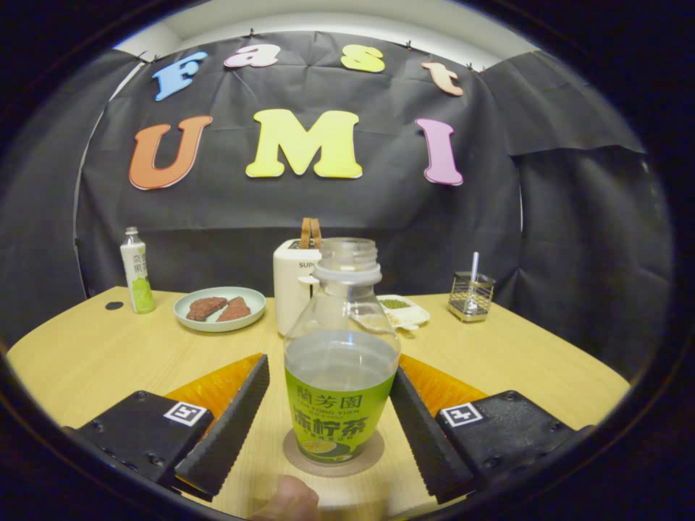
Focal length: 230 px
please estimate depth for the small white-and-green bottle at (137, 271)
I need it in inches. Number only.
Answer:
12.9
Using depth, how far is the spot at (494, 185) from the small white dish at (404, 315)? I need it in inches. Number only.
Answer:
28.7
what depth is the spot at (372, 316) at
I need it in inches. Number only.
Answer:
4.4
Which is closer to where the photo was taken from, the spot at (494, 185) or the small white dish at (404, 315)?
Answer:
small white dish at (404, 315)
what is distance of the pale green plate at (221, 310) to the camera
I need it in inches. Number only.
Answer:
16.8
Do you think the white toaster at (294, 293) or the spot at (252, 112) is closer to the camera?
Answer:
white toaster at (294, 293)
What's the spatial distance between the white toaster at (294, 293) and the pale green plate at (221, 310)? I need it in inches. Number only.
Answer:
8.6
